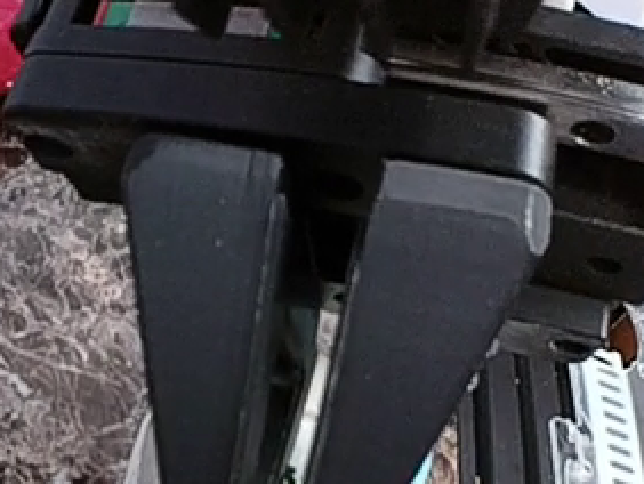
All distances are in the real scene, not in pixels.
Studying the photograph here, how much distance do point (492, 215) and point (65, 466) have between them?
224mm

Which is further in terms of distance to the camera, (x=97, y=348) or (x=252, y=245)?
(x=97, y=348)

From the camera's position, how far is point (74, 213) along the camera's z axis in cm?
34.8

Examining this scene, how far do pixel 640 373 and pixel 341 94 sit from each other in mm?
426

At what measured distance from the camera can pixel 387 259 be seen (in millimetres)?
87

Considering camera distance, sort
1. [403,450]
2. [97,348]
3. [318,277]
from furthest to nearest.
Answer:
[97,348] → [318,277] → [403,450]

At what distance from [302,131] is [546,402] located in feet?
1.14

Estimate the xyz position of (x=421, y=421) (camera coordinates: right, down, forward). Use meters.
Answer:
(0.011, 0.020, 0.086)

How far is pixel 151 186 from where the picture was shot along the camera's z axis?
3.62 inches

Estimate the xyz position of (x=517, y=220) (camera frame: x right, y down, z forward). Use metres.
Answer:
(0.022, -0.003, 0.086)

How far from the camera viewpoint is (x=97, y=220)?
1.152ft

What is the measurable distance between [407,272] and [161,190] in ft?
0.10

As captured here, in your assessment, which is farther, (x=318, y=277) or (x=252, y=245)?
(x=318, y=277)

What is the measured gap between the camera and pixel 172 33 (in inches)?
3.83

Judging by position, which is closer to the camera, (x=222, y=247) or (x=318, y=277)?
(x=222, y=247)

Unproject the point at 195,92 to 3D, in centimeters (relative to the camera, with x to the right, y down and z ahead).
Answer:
(-1.5, -1.8, 9.4)

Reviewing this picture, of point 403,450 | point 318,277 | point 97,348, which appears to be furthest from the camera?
point 97,348

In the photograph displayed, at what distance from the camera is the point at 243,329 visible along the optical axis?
89mm

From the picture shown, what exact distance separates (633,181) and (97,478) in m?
0.22

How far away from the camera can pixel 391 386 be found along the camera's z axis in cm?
8.6

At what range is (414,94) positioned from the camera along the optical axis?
92mm

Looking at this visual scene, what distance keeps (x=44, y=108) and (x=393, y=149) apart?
0.04 m

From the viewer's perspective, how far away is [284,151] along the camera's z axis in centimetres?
9.4
